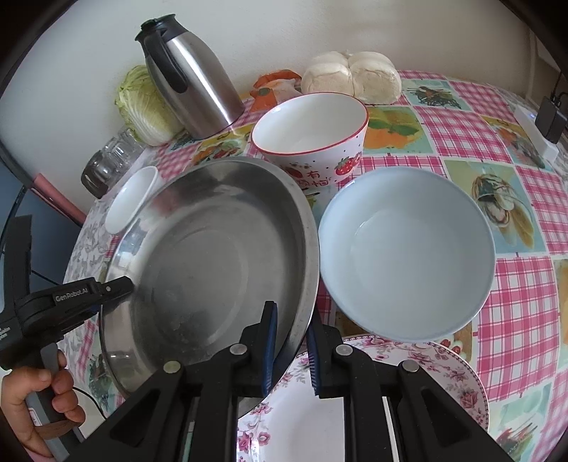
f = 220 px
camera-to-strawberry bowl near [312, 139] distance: 23.8 cm
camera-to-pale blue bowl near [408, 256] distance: 13.6 cm
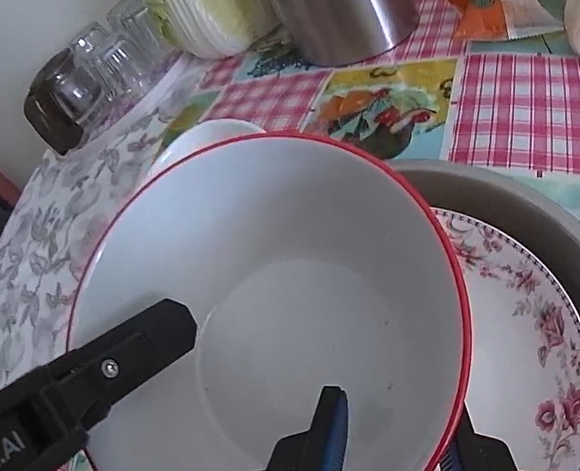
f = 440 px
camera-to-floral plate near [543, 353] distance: 15.7 cm
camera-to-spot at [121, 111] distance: 54.4 cm
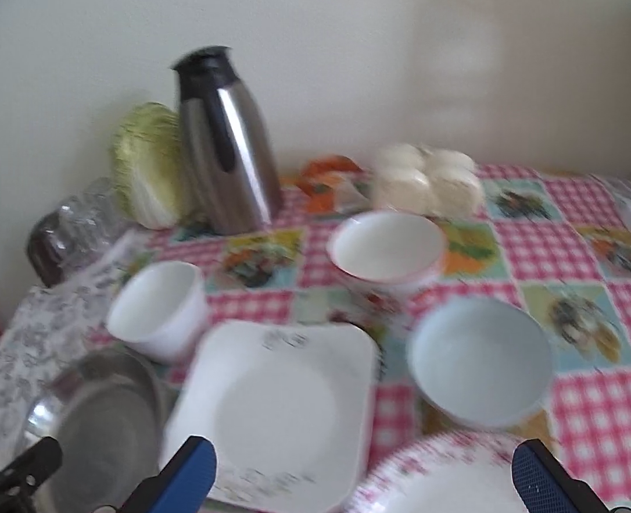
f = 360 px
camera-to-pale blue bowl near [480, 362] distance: 25.8 cm
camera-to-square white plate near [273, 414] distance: 27.9 cm
